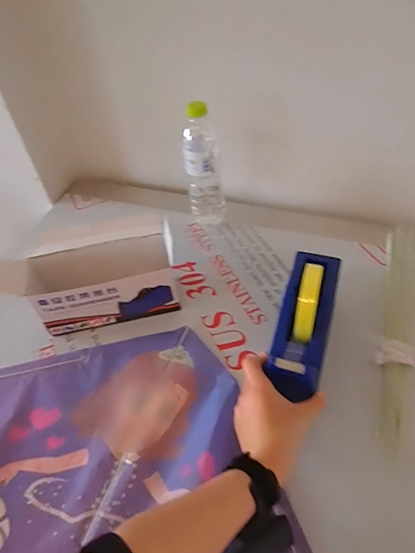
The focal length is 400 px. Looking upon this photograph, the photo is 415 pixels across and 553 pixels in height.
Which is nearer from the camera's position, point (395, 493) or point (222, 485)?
point (222, 485)

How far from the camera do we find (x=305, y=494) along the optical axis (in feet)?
1.660

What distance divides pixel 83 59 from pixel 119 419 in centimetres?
79.1

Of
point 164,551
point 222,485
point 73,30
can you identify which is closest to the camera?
point 164,551

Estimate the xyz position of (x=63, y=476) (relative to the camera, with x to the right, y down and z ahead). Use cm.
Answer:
(-17.9, 24.8, 49.3)

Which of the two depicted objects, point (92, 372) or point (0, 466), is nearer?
point (0, 466)

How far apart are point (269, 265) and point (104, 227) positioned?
0.974ft

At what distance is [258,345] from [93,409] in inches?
9.84

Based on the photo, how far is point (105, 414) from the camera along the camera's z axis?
540 millimetres

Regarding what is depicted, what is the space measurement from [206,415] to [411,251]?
0.446 m

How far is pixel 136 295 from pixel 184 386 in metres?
0.152

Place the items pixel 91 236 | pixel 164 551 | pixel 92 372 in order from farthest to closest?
1. pixel 91 236
2. pixel 92 372
3. pixel 164 551

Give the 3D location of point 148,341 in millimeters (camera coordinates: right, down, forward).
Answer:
(-91, 101, 611)

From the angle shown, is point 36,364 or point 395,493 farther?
point 36,364

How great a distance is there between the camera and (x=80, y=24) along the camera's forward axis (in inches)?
33.63

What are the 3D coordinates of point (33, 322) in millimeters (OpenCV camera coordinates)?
(-307, 81, 701)

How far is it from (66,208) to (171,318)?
14.87 inches

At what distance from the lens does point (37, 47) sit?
0.857 m

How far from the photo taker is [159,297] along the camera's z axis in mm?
611

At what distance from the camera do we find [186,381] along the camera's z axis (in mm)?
560

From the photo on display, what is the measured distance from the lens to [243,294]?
0.655 meters

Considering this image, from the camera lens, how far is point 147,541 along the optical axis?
0.283 metres

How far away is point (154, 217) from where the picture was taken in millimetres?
731
